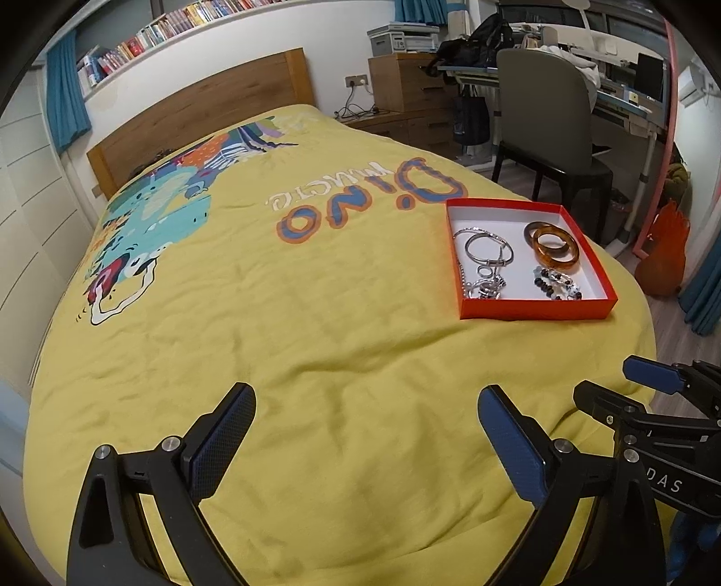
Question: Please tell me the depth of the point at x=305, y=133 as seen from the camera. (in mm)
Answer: 1047 mm.

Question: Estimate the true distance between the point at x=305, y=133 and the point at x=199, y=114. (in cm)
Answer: 86.2 cm.

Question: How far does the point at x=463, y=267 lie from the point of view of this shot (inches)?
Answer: 13.4 in.

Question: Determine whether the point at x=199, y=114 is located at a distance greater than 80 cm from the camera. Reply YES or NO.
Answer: YES.

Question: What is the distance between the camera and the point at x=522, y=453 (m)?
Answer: 0.068 m.

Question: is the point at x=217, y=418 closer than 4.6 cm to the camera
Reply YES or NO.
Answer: NO.

